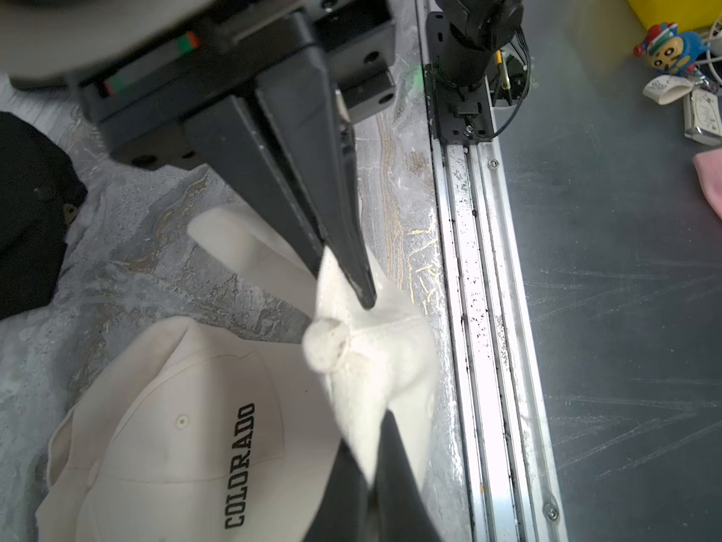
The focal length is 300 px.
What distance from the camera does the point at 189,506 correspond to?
0.713 feet

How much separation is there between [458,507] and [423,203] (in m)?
0.298

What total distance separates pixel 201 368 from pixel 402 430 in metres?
0.206

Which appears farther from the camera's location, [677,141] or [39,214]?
[677,141]

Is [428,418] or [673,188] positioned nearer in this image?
[428,418]

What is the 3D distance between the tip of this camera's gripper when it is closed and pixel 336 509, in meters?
0.036

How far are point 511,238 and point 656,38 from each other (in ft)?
1.137

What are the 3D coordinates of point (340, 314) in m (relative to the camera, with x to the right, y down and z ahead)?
(-0.007, 0.013, 0.099)

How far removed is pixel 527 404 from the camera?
315 millimetres

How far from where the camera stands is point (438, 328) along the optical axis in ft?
1.088

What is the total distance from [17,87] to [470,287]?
1.938 ft

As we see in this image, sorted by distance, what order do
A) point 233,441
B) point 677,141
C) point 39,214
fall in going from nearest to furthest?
point 233,441
point 39,214
point 677,141

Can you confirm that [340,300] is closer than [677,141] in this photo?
Yes

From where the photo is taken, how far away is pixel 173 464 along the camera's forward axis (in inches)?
8.70

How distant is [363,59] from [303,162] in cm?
4.8

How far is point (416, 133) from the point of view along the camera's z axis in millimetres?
382

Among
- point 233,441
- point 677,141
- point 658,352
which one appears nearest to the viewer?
point 233,441

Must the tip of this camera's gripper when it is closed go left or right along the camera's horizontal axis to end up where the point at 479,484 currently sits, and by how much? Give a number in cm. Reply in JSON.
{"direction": "right", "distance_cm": 11.3}

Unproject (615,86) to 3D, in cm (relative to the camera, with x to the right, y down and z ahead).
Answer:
(36.2, -24.5, 40.3)

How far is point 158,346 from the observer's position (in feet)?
0.864

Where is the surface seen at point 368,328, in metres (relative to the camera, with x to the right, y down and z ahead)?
(0.003, 0.017, 0.100)

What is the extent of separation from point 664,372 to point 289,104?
1.481 feet

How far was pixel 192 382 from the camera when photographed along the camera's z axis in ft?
0.792

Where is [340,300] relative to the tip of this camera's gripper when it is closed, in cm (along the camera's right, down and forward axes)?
(-1.1, -3.7, 0.5)

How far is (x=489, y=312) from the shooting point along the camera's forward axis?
33.5 cm

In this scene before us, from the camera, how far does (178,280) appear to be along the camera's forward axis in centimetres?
33.6

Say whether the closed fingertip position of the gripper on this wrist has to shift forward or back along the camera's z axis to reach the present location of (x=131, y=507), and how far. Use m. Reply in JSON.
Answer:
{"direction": "forward", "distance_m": 0.114}
